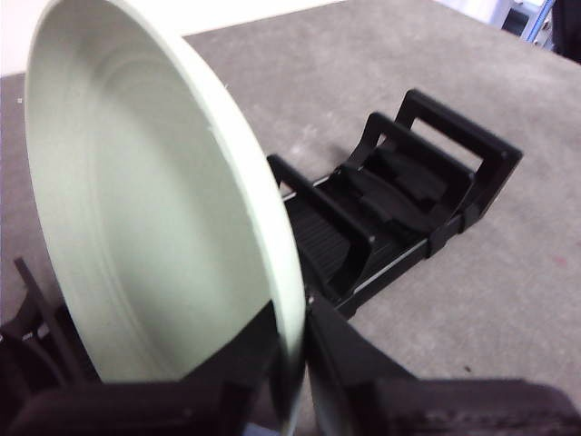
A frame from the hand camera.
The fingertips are 15 cm off the table.
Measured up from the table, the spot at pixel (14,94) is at 0 cm.
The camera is 26 cm above the table.
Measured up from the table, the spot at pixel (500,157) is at 7 cm.
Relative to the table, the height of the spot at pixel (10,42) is 3 cm.
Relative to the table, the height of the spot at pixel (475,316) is 0 cm.
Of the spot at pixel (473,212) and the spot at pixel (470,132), the spot at pixel (473,212) is lower.
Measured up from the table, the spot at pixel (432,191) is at 3 cm.
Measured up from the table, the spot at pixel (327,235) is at 2 cm.
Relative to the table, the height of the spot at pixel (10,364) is 2 cm.
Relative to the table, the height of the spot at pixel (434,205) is 3 cm.
